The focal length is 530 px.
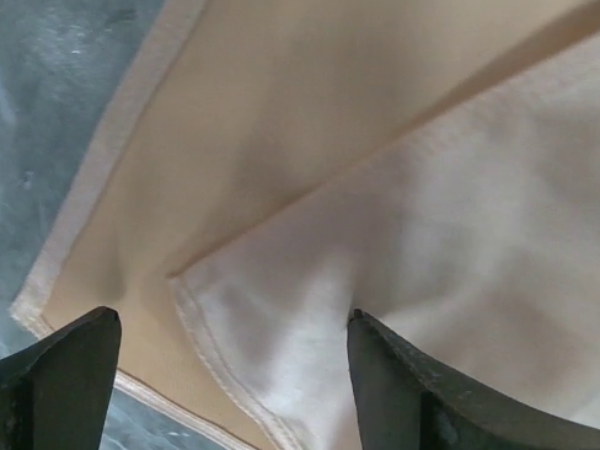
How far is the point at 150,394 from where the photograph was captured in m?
0.175

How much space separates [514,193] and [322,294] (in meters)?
0.057

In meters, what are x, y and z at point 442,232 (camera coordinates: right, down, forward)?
(0.037, 0.002, 0.145)

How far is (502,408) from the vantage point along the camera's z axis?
8.2 cm

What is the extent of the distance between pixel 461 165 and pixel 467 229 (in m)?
0.018

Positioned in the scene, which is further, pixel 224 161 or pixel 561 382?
pixel 561 382

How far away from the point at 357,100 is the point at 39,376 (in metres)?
0.093

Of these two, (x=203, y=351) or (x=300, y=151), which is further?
(x=203, y=351)

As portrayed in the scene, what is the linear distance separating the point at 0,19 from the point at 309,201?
0.089 metres

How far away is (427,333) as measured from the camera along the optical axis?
0.158 meters

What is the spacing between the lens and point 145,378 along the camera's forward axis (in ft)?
0.565

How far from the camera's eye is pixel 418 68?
0.419ft

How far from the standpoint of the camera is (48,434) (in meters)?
0.092

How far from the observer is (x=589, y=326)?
155 mm

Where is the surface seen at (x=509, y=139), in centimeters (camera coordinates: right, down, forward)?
(5.0, -2.0, 13.4)

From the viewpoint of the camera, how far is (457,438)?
0.231 ft

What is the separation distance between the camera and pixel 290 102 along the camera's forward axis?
0.132 metres

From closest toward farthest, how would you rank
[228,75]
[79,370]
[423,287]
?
[79,370], [228,75], [423,287]

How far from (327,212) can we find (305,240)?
0.010m

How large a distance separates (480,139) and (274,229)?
0.056 meters

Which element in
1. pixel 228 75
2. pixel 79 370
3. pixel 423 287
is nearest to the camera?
pixel 79 370

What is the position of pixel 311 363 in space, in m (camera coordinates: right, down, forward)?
(0.003, 0.044, 0.166)

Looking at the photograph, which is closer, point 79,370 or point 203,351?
point 79,370
